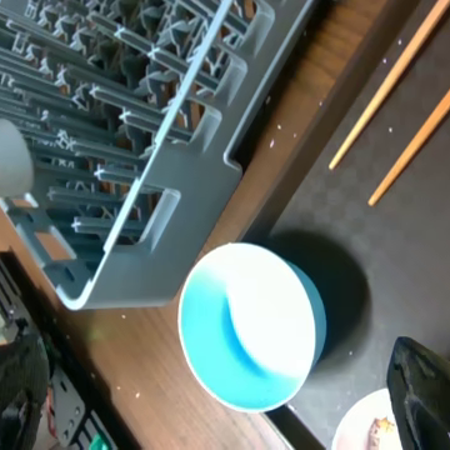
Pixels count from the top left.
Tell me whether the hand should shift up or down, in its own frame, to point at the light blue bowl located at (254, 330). down
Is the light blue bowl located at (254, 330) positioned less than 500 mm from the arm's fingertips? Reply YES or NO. YES
